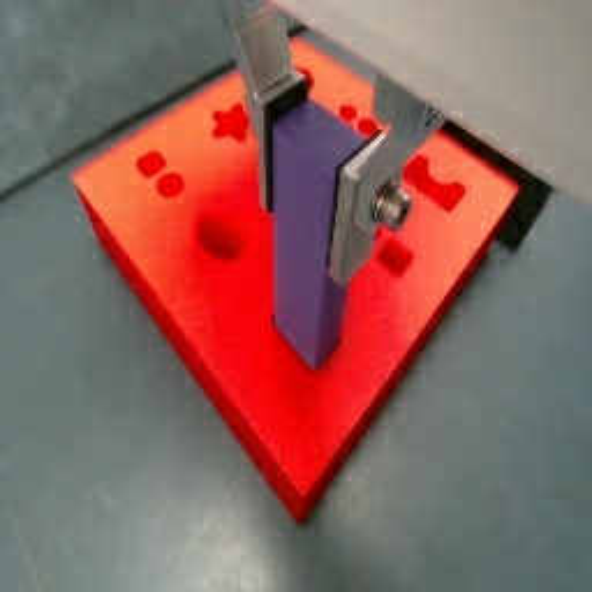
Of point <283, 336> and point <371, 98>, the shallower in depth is point <283, 336>.
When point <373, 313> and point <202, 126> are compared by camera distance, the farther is point <202, 126>.
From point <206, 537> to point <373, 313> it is 5 inches.
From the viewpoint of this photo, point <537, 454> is 9 inches away.
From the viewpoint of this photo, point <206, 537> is 8 inches away.
